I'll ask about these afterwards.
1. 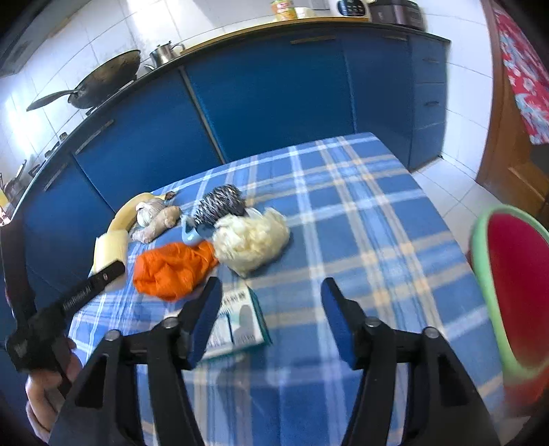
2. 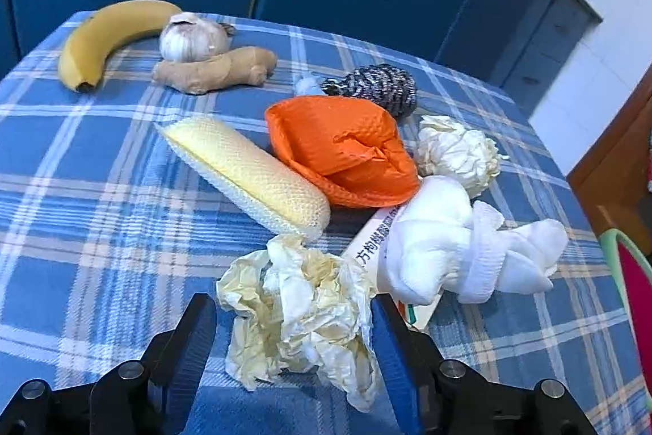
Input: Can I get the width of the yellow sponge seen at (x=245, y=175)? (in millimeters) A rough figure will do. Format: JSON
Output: {"estimate_mm": 27}
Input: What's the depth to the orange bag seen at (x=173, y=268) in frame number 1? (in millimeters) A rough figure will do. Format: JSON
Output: {"estimate_mm": 175}
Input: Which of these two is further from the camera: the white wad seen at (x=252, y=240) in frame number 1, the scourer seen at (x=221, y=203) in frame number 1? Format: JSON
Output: {"estimate": "scourer"}
